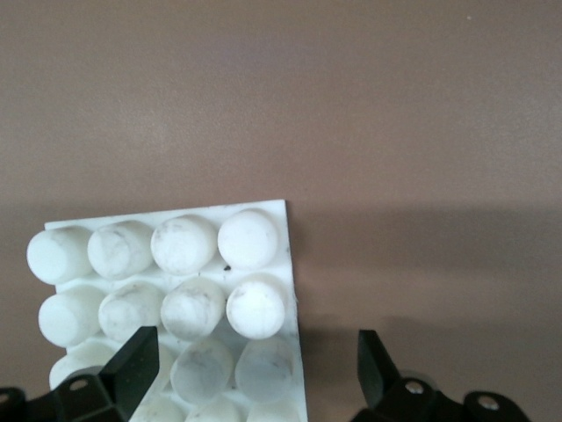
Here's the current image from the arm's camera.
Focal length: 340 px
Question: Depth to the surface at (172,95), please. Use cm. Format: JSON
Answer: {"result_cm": 16.7}

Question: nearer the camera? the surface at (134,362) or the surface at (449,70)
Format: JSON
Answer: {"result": "surface at (134,362)"}

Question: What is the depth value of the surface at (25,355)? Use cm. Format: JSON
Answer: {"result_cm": 19.5}

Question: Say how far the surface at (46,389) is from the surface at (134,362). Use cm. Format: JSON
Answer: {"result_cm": 11.6}

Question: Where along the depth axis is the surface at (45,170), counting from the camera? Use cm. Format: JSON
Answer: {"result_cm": 18.0}

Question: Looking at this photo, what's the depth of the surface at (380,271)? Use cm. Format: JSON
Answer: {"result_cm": 16.5}

